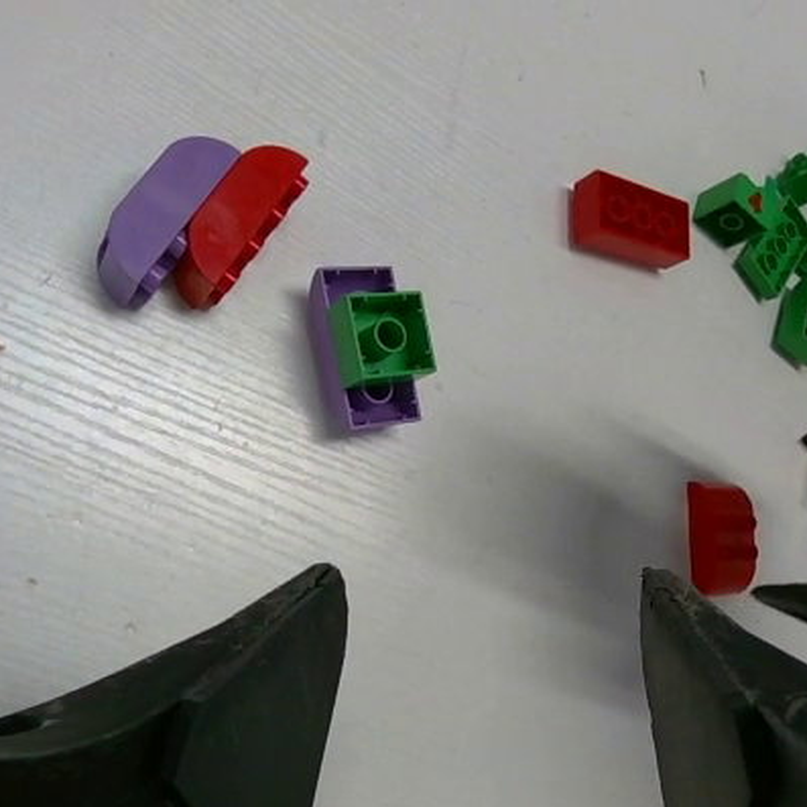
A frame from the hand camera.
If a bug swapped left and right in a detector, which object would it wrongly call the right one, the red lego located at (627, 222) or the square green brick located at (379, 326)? the square green brick
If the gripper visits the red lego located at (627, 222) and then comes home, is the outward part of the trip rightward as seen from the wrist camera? yes
